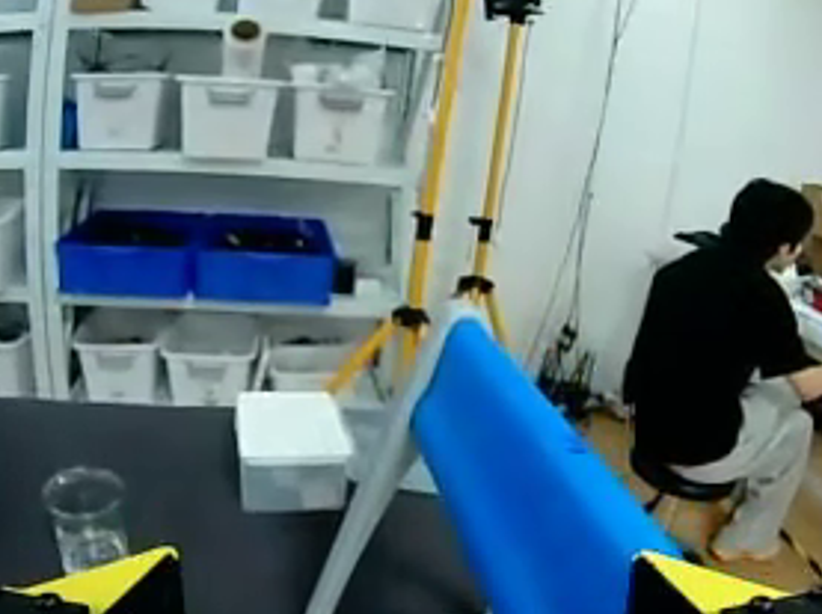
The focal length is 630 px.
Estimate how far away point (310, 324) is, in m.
2.28
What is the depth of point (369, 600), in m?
0.47
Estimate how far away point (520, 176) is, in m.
2.44
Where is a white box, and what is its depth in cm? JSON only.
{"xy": [295, 446], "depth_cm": 57.0}
